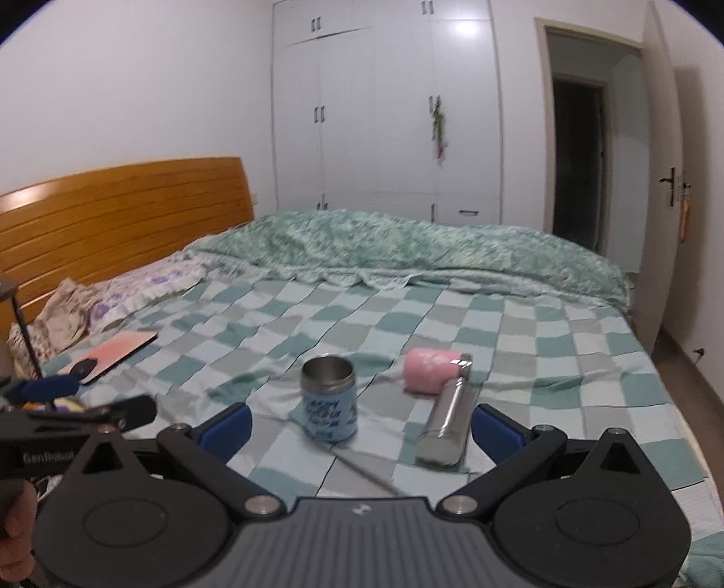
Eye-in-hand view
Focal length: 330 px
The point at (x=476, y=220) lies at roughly 202.4 centimeters from the camera.
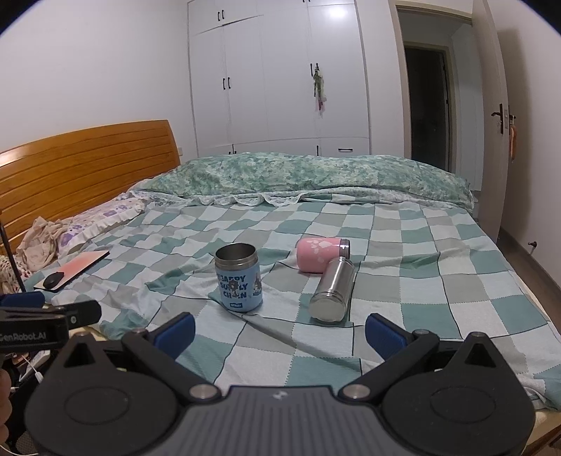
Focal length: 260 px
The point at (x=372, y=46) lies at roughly 154.2 centimeters from the camera.
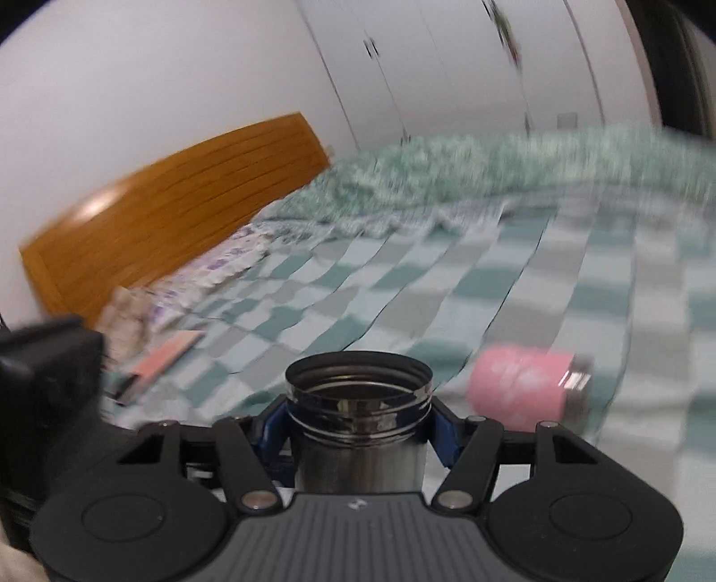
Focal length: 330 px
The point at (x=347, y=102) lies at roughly 200.3 centimeters from the camera.
